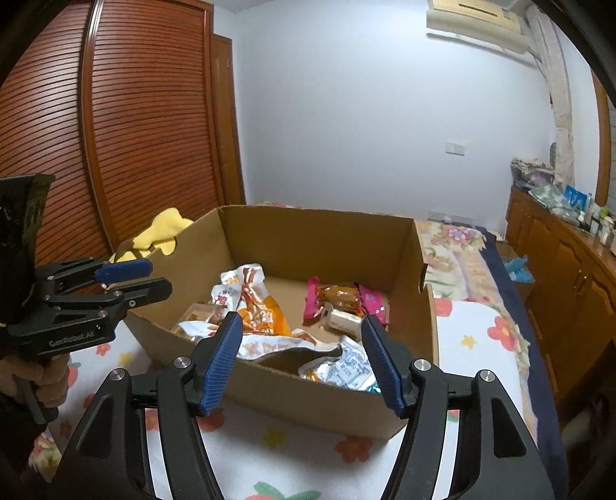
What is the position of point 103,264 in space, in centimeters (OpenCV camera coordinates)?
(-18.3, 0.9, 16.2)

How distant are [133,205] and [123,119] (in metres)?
0.35

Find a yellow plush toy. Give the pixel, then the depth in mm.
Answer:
(162, 230), 664 mm

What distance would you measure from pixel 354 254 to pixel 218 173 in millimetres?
1100

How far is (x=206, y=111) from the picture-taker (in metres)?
1.00

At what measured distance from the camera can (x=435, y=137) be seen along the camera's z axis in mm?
1460

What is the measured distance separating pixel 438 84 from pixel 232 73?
1778 millimetres

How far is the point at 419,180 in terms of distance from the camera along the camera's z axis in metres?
1.69

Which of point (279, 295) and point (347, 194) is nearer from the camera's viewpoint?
point (279, 295)

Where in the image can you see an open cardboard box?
(319, 242)

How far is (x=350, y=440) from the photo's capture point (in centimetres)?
16.5

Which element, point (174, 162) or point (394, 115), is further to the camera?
point (394, 115)

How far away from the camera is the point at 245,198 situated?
2.37 m

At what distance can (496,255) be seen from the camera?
89.0cm

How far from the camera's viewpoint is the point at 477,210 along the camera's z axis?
5.193 ft

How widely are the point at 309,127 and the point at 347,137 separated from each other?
333 mm

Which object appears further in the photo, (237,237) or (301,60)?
(301,60)

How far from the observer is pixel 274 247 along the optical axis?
36.8cm

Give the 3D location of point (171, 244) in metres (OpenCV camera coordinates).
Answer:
(-0.419, -0.033, 0.682)
